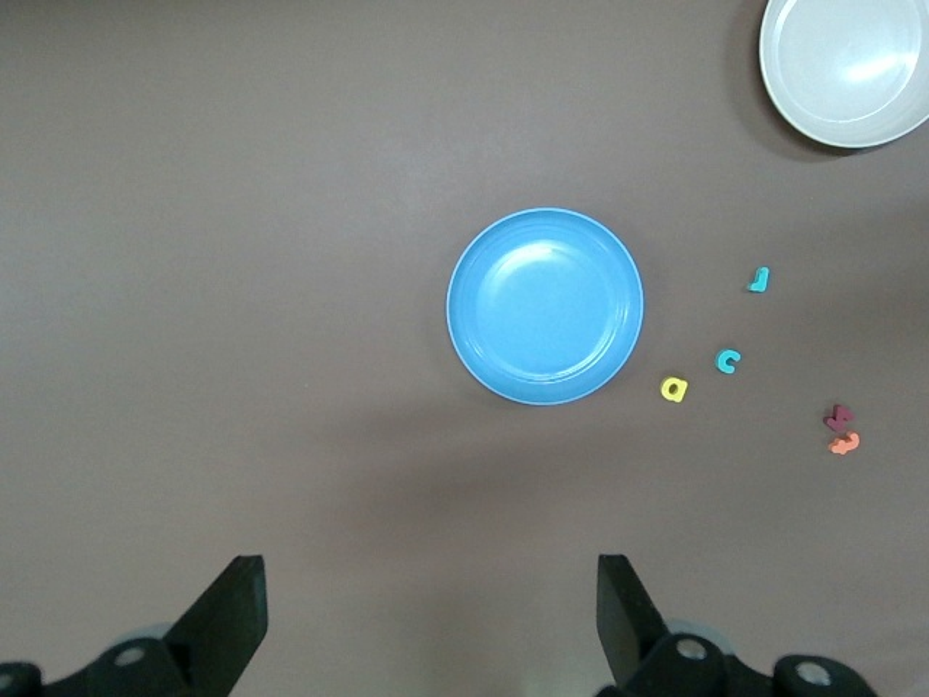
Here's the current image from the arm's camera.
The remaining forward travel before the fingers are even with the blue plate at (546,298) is seventeen inches.
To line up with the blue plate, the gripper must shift right.
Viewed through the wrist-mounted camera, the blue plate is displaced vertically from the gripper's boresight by three inches up.
